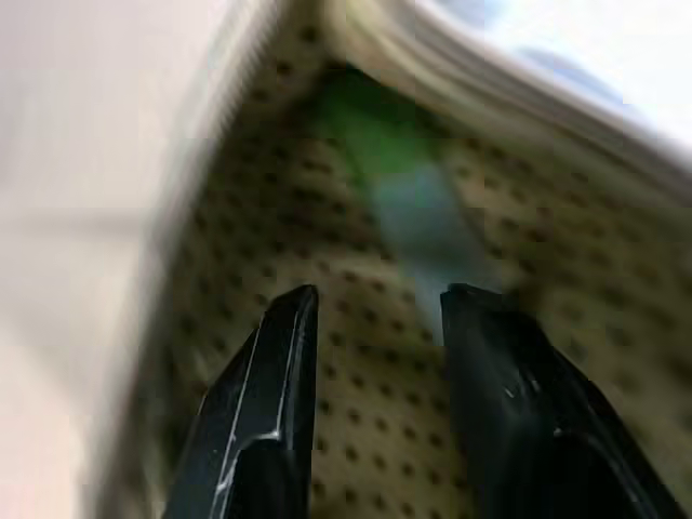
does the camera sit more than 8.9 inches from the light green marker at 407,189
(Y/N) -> N.
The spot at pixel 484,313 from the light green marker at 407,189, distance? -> 1.8 inches.
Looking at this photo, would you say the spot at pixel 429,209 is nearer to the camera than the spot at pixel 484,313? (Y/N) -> N.
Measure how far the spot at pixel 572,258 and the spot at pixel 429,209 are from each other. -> 1.4 inches.
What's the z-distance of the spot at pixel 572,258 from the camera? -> 4.1 inches.
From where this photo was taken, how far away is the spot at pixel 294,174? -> 4.6 inches.
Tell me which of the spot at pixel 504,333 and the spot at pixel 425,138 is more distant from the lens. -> The spot at pixel 425,138.
